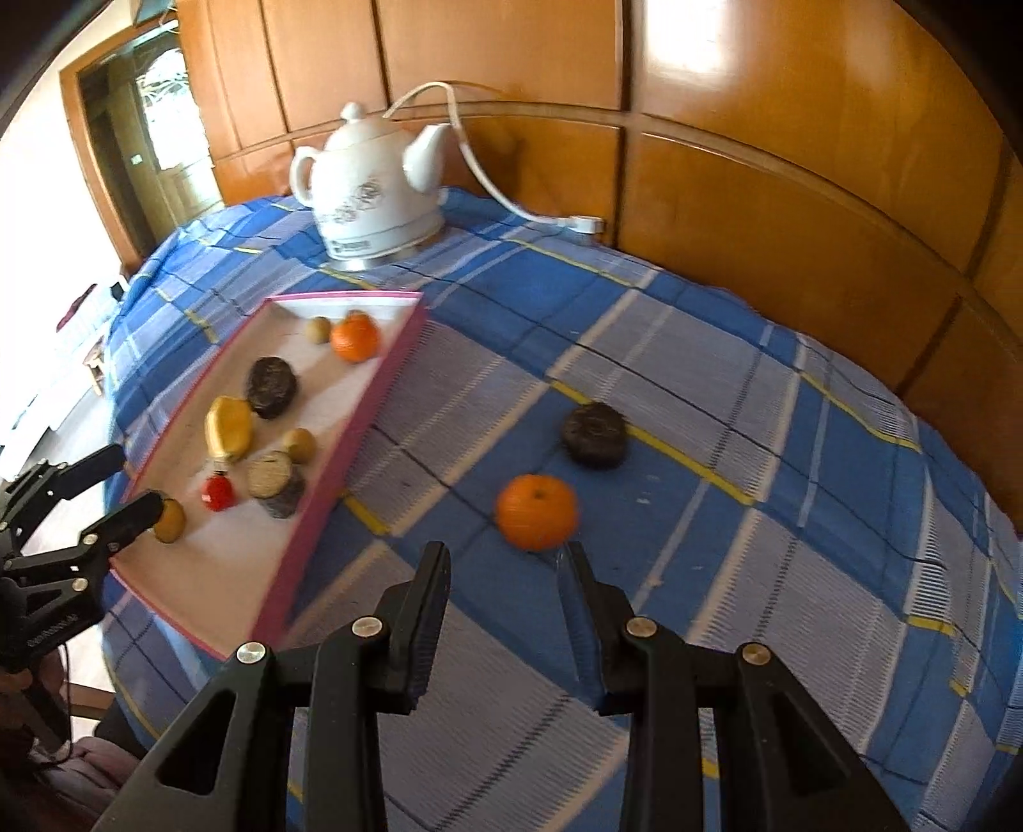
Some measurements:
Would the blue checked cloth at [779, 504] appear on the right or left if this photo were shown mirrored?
left

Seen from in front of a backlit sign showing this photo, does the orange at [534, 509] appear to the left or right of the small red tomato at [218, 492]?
right

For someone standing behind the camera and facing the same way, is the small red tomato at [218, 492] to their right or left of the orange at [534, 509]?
left

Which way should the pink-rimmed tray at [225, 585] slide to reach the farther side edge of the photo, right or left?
right

